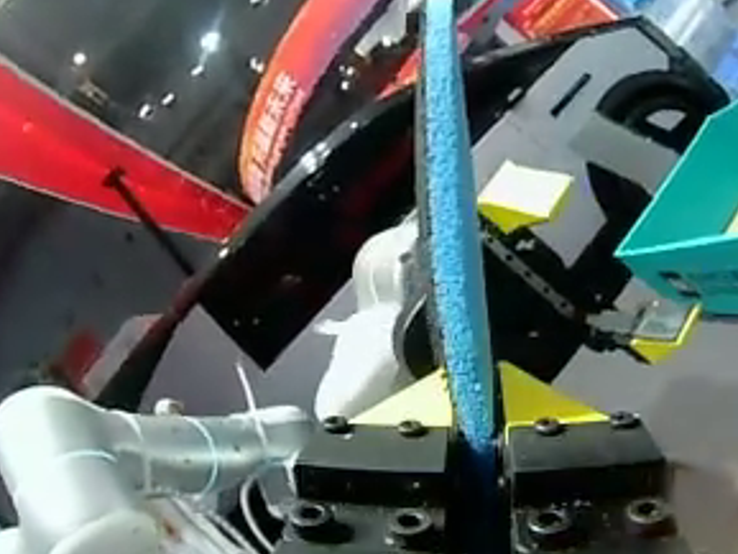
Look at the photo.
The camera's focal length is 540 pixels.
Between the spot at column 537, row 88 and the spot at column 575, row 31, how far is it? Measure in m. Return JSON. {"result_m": 0.45}
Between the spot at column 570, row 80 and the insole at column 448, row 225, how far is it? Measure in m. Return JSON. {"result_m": 2.88}
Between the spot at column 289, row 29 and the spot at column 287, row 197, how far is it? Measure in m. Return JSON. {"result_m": 4.67}
